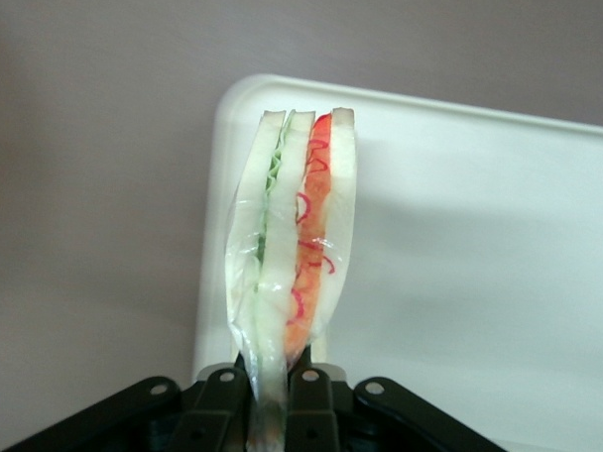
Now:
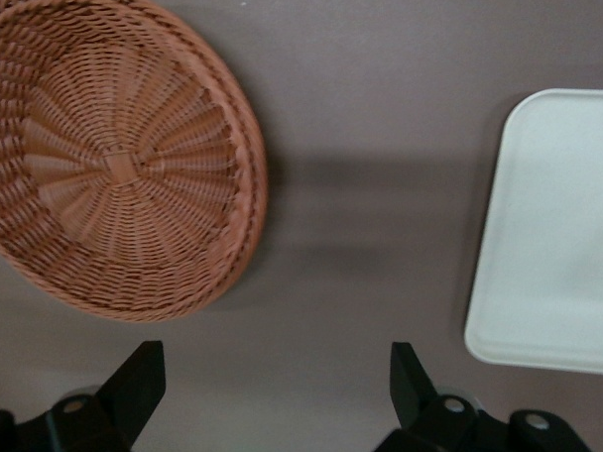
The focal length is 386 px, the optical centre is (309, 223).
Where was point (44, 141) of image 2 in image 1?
out of view
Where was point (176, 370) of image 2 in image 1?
out of view
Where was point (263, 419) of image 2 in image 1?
out of view
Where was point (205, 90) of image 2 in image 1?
out of view
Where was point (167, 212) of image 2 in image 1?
out of view
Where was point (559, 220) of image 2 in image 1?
hidden
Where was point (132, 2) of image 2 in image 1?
out of view
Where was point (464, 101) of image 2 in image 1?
[186, 90]
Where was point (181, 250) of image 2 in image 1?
out of view
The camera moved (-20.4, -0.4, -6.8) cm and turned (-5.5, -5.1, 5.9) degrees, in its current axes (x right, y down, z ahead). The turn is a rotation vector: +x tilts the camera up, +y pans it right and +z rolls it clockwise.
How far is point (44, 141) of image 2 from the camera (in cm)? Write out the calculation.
In image 1: out of view, so can't triangulate
Estimated depth: about 36.9 cm
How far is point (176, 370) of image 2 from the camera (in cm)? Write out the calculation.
In image 1: out of view, so can't triangulate
Estimated depth: about 45.8 cm
